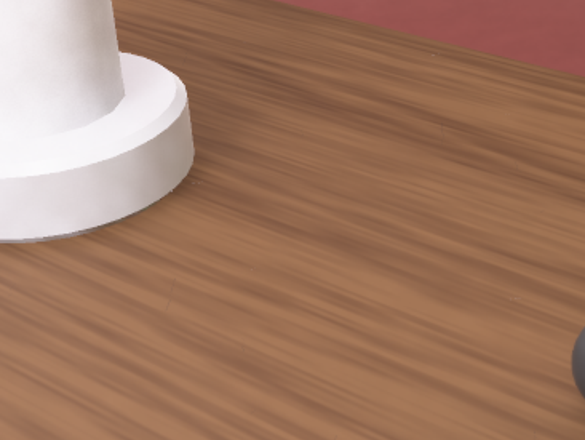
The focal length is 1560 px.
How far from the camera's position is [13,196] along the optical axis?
60.5 cm

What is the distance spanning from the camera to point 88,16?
61.4cm

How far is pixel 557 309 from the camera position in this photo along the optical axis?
54.2cm

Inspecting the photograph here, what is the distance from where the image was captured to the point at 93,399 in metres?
0.519

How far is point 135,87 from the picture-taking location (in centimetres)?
65.9

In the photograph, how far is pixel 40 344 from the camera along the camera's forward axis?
1.810 feet

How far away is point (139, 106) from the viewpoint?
64.1 centimetres

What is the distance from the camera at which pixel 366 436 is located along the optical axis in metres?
0.488
